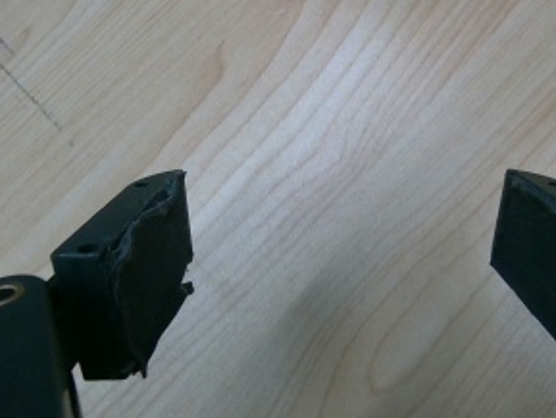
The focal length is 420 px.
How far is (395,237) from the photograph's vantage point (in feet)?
0.414

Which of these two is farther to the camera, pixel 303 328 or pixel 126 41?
pixel 126 41

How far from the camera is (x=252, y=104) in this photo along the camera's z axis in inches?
6.24

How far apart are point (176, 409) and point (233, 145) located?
0.089 meters

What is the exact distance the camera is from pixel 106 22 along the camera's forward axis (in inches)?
7.80

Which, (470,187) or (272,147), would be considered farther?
(272,147)

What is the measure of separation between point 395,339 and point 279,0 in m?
0.140

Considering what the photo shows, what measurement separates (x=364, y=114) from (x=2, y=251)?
0.145 metres

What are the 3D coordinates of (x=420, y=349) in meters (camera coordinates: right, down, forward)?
(0.040, 0.039, 0.114)

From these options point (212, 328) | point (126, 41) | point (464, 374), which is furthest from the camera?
point (126, 41)

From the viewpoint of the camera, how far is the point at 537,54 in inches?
5.22

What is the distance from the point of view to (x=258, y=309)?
0.131m

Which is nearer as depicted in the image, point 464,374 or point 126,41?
point 464,374

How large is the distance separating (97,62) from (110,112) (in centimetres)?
3.0

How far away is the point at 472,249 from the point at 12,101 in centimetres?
20.2

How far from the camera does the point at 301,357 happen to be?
122 millimetres

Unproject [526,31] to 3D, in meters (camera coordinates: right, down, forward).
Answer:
(0.086, -0.061, 0.137)

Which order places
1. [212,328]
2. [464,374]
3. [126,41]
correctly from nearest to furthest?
[464,374] < [212,328] < [126,41]

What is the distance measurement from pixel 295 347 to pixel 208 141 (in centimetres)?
8.1

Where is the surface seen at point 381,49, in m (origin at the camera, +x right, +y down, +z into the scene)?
(0.039, -0.059, 0.151)

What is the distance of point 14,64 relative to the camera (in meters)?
0.206

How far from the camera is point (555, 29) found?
134 millimetres

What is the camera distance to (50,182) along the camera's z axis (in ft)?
0.568
